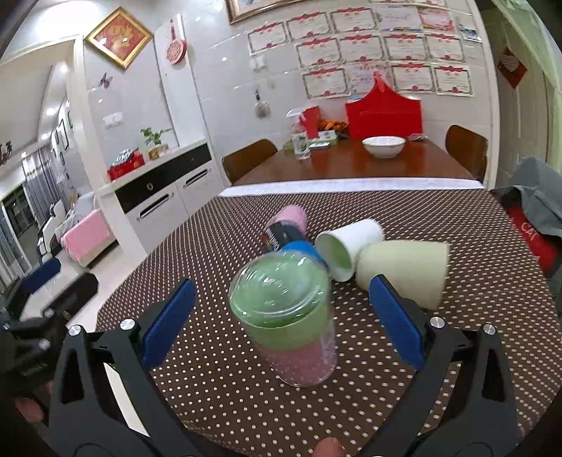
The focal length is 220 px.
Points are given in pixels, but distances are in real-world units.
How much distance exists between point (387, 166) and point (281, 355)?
667mm

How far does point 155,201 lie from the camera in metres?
1.19

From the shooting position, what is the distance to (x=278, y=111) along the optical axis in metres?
1.34

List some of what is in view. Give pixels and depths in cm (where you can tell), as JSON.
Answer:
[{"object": "grey jacket", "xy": [537, 207]}, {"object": "dotted tablecloth", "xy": [224, 386], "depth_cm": 18.3}, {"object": "black-and-blue printed cup", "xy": [284, 239], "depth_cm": 30.2}, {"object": "pale green cup", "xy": [403, 270], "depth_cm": 20.3}]

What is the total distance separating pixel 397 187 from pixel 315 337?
48.4cm

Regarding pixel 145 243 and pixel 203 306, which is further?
pixel 145 243

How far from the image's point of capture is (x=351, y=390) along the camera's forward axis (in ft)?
0.51

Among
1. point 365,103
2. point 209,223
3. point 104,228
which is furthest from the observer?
point 104,228

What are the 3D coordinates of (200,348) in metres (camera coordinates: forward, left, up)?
(0.232, 0.108, -0.172)

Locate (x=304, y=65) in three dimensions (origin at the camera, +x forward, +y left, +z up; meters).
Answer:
(1.106, -0.136, 0.944)

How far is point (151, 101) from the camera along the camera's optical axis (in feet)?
4.54

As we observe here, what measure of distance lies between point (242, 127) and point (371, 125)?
914 millimetres

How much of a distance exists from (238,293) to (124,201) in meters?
1.22

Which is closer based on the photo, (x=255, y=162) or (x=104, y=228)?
(x=255, y=162)

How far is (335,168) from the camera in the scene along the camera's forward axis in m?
0.72

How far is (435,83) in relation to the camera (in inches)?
33.87

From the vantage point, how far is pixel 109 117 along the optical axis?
1050 mm

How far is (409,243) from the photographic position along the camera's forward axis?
0.725 ft
